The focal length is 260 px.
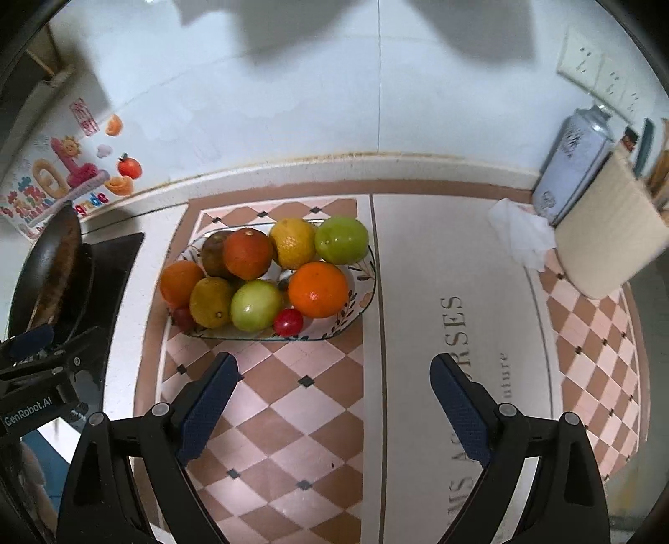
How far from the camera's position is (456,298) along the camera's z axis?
0.954ft

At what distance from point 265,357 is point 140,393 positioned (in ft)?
0.671

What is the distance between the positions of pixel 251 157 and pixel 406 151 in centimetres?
24.2

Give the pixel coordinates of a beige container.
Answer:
(611,239)

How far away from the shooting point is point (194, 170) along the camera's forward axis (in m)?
0.368

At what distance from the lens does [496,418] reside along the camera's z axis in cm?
6.3

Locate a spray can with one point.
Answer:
(573, 163)

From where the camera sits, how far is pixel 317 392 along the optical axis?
25.9 cm

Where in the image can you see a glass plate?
(364,289)

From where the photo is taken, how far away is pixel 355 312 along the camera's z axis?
10.63 inches

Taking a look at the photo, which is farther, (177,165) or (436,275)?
(177,165)

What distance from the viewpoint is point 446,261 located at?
31.4cm

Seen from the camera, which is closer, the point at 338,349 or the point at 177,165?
the point at 338,349

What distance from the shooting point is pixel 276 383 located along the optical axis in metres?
0.267

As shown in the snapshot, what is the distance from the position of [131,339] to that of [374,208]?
421 mm

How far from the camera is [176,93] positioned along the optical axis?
23.3 cm

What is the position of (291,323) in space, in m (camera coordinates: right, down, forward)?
(-0.040, 0.038, 0.253)

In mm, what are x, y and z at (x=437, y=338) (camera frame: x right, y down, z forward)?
(118, 60, 273)

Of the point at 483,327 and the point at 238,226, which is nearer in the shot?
the point at 483,327

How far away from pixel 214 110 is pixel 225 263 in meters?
0.230
